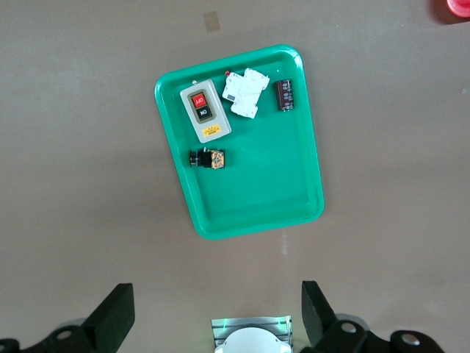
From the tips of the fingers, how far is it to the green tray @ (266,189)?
Approx. 41.5 cm

